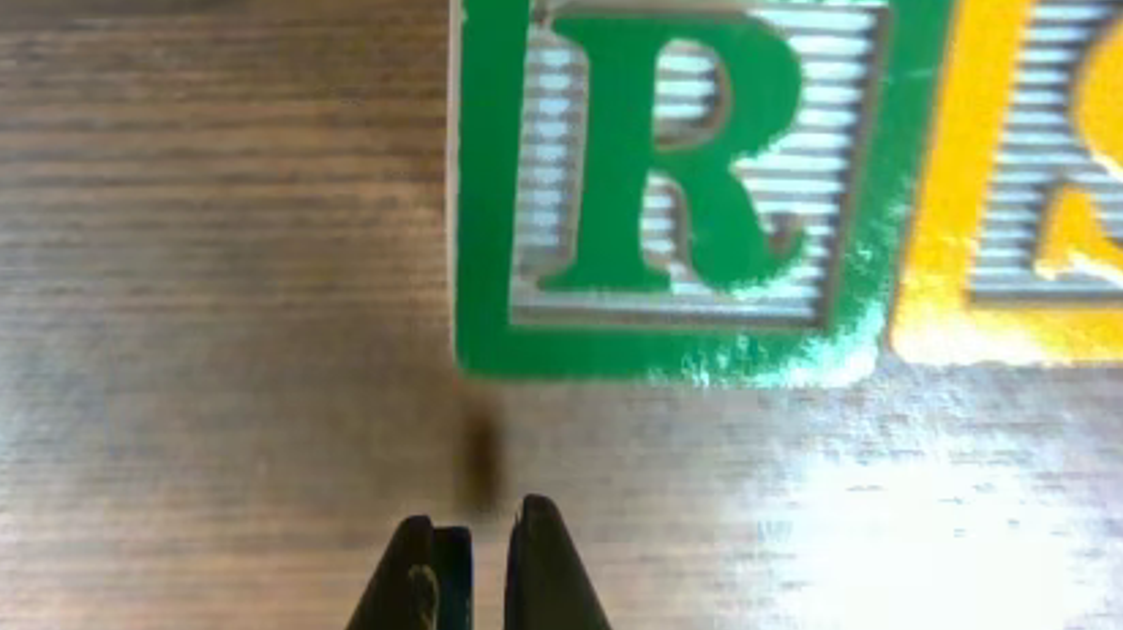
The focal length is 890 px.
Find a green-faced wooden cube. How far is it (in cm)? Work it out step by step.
Position in the image: (699, 61)
Endpoints: (453, 147), (916, 160)
Size in pixels = √((916 - 453)² + (160 - 147)²) = 463 px
Actual size ≈ 3.0 cm
Distance from the camera = focal length · actual size / size in pixels = 890 · 3.0 / 463 = 5.8 cm
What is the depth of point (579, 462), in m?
0.10
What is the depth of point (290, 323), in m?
0.10
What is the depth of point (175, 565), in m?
0.11
